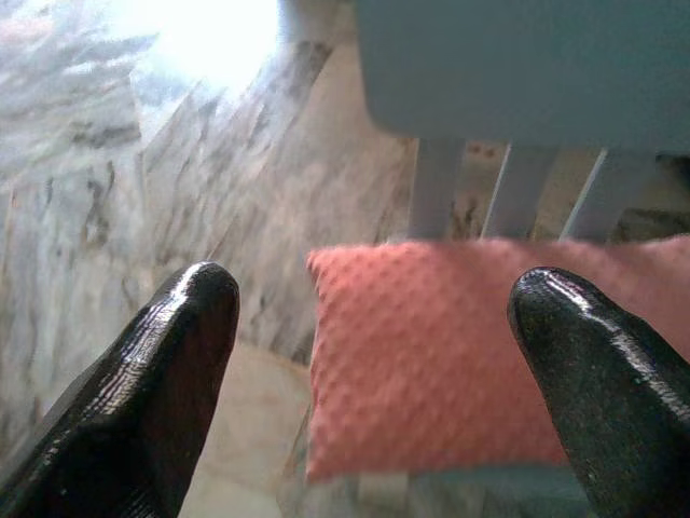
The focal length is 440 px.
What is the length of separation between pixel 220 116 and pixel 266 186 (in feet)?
0.91

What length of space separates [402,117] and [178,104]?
96.2cm

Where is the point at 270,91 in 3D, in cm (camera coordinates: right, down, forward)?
(-20.9, -44.9, 117.2)

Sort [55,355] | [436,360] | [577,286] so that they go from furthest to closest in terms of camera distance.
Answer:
[55,355]
[436,360]
[577,286]

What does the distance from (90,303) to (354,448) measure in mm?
731

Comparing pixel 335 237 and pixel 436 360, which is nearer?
pixel 436 360

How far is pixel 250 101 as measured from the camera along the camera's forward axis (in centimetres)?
115.6

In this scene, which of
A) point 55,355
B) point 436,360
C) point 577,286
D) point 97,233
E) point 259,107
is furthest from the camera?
point 259,107

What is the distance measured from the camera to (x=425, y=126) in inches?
16.05

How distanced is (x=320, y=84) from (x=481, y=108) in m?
0.88

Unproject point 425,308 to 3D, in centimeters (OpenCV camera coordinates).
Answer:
(7.7, 4.9, 43.9)

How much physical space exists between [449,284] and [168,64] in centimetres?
117.5

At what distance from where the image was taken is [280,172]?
1.03 metres

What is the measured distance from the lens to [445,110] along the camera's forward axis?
1.270ft

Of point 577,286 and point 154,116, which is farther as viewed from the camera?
point 154,116

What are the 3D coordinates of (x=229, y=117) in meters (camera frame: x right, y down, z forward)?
(-0.308, -0.367, 1.133)

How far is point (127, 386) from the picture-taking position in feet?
0.20

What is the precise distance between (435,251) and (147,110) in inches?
39.88

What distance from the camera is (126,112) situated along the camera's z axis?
1168mm

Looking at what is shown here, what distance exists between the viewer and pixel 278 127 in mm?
1102

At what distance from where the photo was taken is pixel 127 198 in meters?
1.02

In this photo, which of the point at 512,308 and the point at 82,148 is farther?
the point at 82,148

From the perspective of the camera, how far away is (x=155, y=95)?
119.5 centimetres
